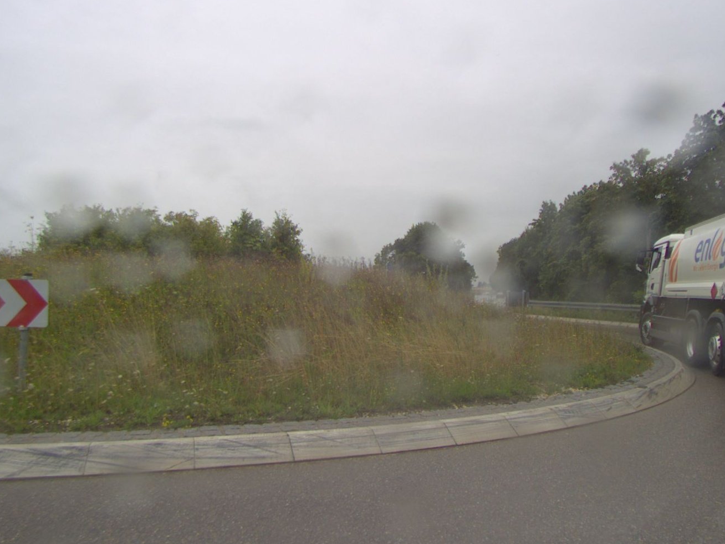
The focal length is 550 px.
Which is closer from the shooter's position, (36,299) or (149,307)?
(36,299)

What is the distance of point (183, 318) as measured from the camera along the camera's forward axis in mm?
8089

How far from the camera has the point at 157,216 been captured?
15913 mm

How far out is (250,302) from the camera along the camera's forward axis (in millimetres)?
9169

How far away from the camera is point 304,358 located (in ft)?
22.7

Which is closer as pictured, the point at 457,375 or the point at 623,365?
the point at 457,375

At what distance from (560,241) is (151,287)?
177 feet

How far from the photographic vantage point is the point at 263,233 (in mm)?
16108

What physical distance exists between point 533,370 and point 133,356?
517cm

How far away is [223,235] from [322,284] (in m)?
6.93

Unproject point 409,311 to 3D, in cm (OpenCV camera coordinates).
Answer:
(90, 76, 1078)

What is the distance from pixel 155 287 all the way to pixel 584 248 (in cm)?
4310

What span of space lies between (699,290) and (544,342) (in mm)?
3728

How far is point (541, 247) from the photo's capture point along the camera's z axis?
6545 centimetres

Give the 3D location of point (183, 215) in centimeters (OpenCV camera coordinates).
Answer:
(-503, -151, 1509)

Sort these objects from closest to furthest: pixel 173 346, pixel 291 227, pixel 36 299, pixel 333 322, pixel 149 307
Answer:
pixel 36 299 → pixel 173 346 → pixel 149 307 → pixel 333 322 → pixel 291 227

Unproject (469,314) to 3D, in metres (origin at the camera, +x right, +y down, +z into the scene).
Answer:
(2.35, 0.90, 12.18)

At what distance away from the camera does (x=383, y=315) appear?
1021 cm

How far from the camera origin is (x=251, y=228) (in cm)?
1466

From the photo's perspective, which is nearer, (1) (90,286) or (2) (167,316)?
(1) (90,286)

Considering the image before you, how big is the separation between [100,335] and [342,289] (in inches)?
189

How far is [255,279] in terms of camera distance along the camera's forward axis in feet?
34.2

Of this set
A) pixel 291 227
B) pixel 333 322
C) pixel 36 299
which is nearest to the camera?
pixel 36 299
